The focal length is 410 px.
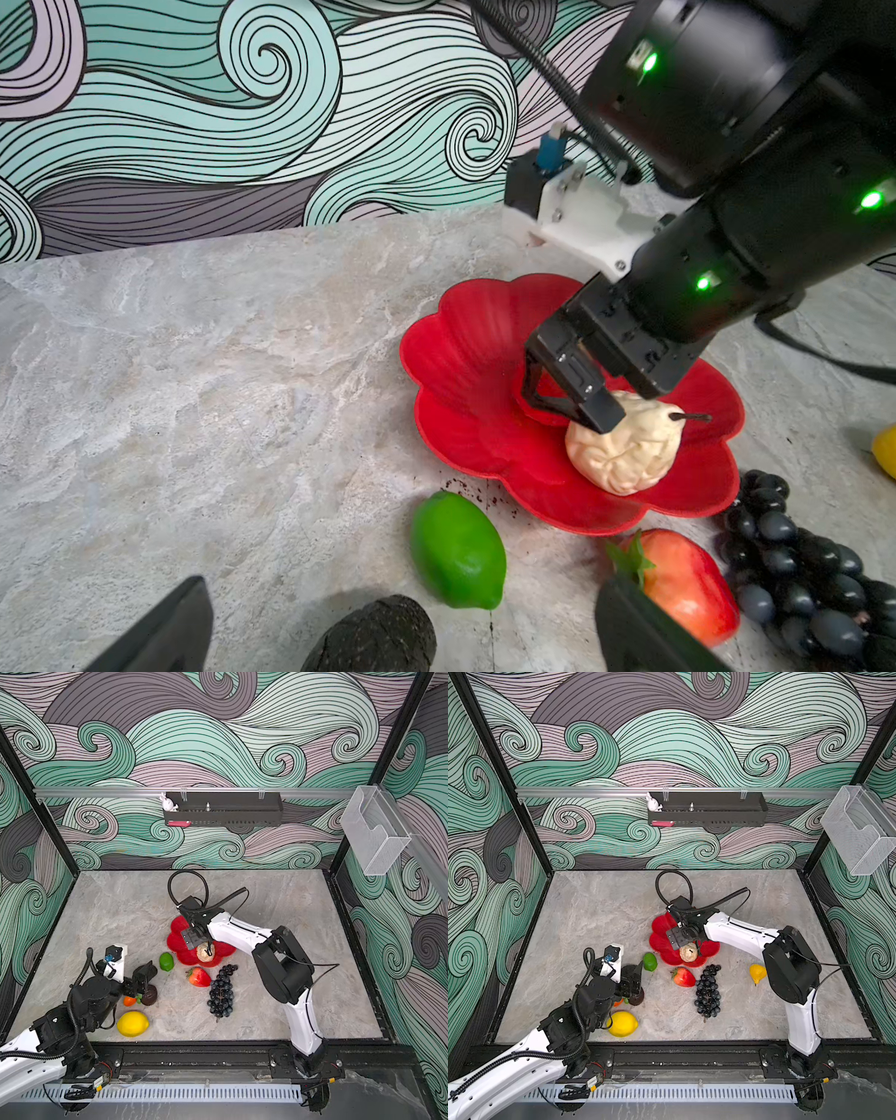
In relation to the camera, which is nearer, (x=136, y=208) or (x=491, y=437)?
(x=491, y=437)

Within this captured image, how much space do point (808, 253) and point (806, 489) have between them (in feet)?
0.849

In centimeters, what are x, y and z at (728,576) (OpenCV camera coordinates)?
(17.9, 14.6, 28.2)

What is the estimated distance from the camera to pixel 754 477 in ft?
1.065

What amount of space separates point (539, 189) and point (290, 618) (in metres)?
0.281

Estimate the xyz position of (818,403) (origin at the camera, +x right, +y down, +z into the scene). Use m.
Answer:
(0.332, 0.059, 0.411)

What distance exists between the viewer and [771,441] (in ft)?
1.223

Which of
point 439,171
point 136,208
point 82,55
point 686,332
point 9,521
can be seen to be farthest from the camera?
point 439,171

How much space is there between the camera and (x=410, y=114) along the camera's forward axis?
58.2 centimetres

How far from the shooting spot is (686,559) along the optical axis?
23.6 cm

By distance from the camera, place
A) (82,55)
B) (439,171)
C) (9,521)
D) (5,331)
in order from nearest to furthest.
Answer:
1. (9,521)
2. (5,331)
3. (82,55)
4. (439,171)

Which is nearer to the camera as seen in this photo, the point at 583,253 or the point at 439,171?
the point at 583,253

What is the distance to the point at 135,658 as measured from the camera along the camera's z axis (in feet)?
0.197

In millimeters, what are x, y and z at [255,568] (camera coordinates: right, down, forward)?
(-124, 140, 247)

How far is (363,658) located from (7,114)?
61.6cm

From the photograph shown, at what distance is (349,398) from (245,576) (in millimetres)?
151

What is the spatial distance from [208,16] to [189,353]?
0.347 m

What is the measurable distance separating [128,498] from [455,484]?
0.781 ft

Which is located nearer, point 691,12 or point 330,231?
point 691,12

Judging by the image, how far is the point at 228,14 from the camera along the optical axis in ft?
1.453

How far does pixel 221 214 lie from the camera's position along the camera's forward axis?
0.545 meters

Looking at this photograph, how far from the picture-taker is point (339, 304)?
1.475 feet

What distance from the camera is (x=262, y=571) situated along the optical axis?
0.246m
